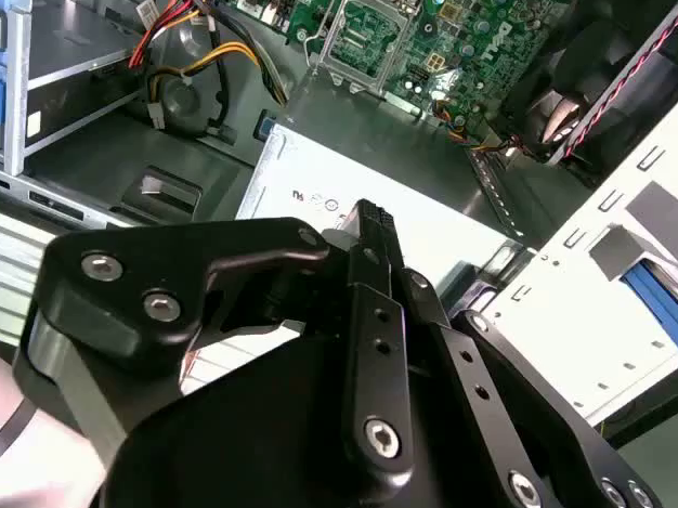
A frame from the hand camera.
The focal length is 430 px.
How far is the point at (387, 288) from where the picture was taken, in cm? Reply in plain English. Maybe 11.1 cm.
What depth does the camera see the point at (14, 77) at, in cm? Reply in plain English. Depth: 18.1 cm.
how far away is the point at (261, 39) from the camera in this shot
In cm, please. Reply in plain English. 30.6 cm, roughly.
